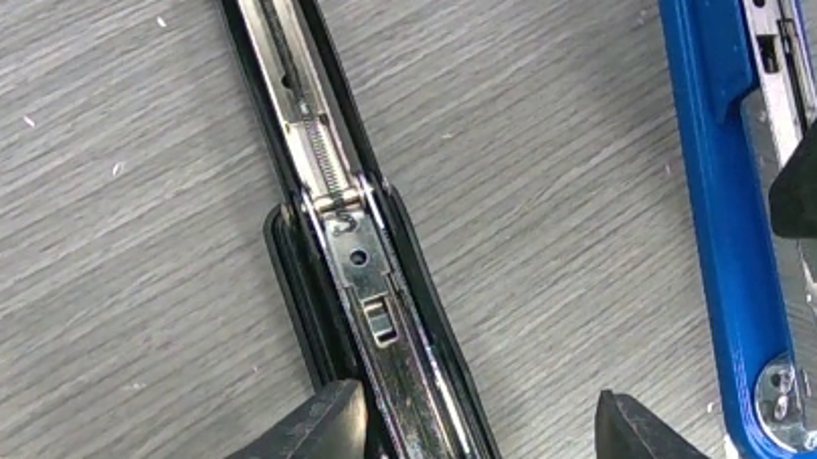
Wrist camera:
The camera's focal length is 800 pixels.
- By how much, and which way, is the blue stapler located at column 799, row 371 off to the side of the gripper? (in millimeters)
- 85mm to the right, approximately.
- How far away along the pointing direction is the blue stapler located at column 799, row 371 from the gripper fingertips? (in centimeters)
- Looks like 4cm.
